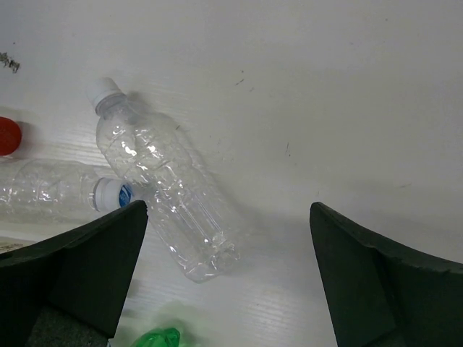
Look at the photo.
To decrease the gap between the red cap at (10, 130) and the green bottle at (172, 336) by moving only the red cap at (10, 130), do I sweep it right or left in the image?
right

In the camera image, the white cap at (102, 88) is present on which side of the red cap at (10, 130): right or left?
right

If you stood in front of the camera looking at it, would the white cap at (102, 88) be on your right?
yes

